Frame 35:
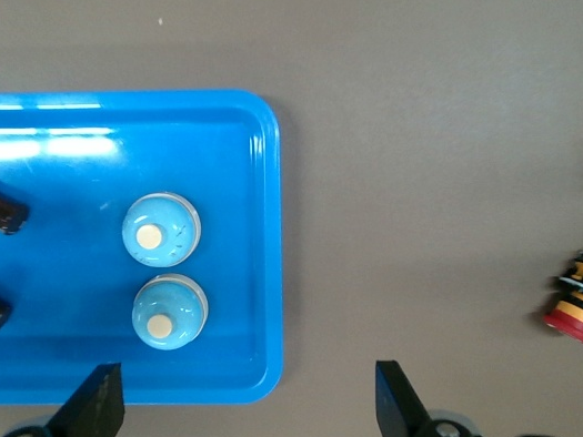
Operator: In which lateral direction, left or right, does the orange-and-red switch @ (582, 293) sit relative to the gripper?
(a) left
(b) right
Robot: (b)
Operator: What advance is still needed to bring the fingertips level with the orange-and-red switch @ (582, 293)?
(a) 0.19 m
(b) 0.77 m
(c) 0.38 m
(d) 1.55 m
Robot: (a)
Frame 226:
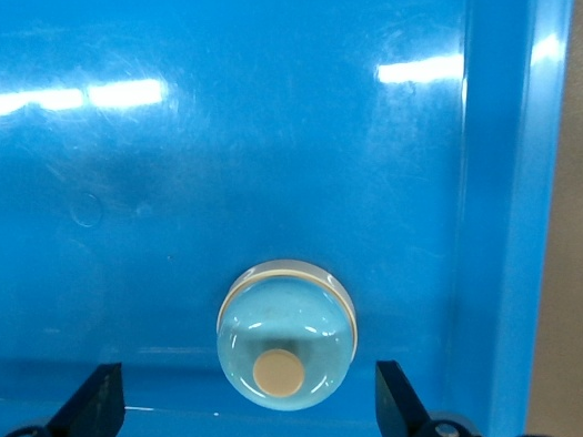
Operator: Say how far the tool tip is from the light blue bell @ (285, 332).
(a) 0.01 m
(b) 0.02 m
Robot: (b)
